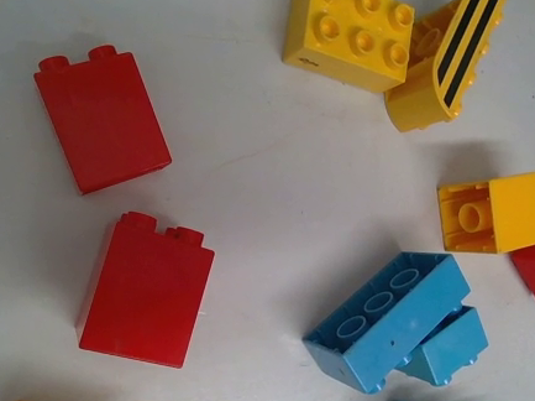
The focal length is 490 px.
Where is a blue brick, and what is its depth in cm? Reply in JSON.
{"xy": [454, 344], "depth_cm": 19.6}
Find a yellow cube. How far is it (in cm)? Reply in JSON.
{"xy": [350, 34], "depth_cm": 18.6}
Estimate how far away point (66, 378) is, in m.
0.166
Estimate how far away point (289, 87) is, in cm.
19.8
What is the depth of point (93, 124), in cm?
15.4
